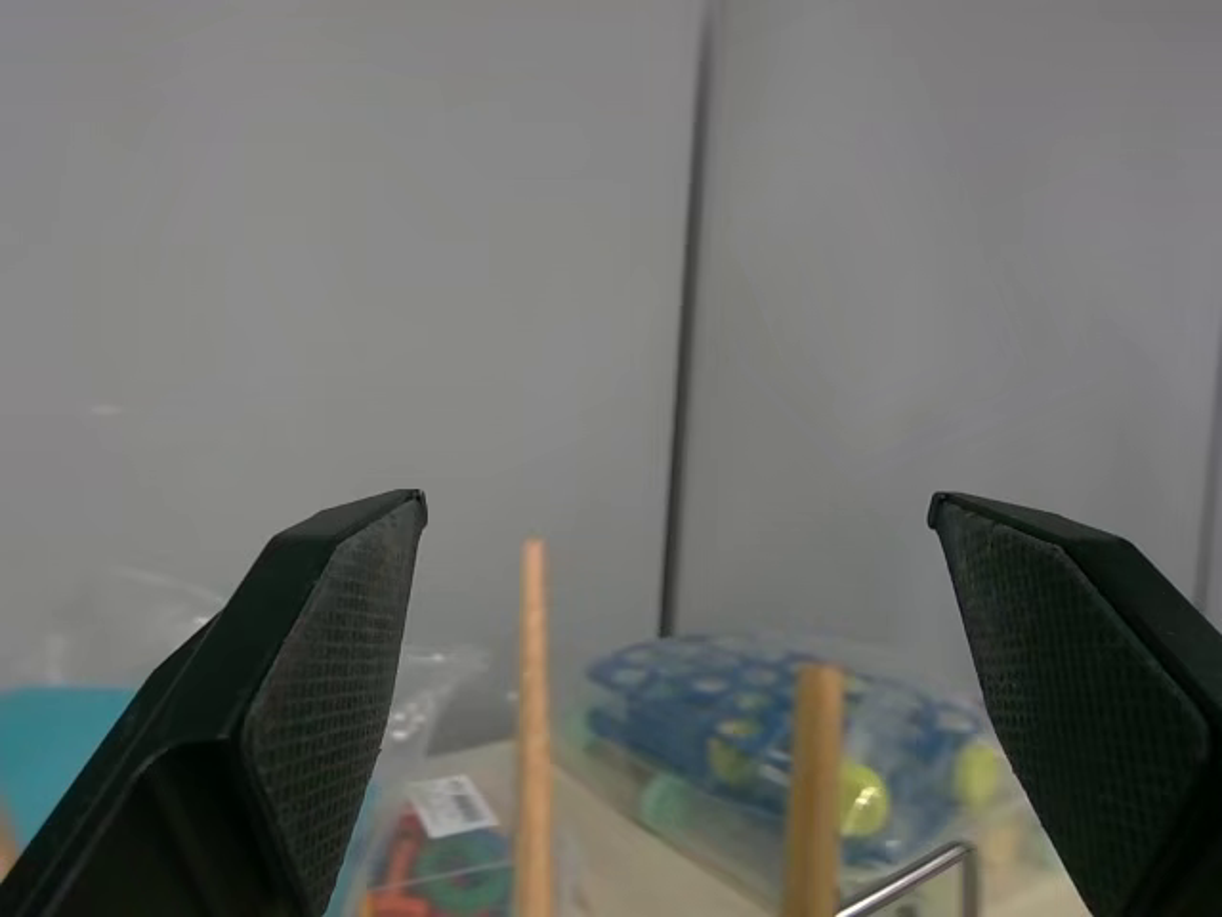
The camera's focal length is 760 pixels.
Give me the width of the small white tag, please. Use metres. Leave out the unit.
0.039

